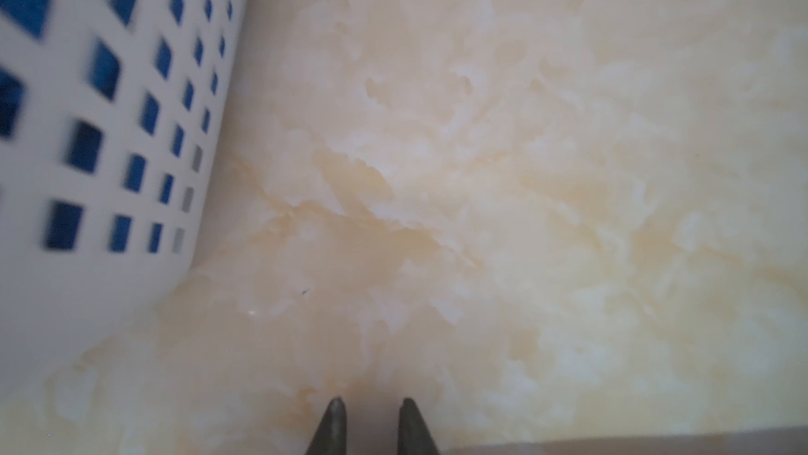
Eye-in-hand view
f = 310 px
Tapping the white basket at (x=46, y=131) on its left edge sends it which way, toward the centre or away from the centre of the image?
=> toward the centre
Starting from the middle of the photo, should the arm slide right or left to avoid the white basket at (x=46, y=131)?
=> right
